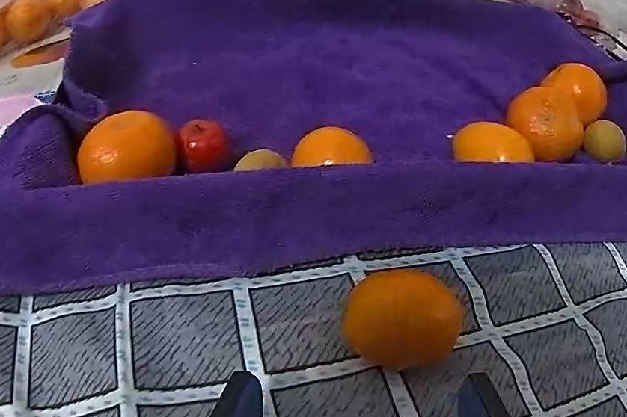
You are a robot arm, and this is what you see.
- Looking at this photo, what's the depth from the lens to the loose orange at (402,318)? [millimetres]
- 133 millimetres, roughly.
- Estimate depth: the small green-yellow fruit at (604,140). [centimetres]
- 22.7 centimetres from the camera.
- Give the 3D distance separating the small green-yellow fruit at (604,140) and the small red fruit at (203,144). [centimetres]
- Estimated: 20.9 centimetres.
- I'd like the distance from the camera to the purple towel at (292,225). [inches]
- About 6.0 inches.
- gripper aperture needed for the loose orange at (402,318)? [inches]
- It measures about 1.5 inches.
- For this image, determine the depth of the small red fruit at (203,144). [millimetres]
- That's 174 millimetres.
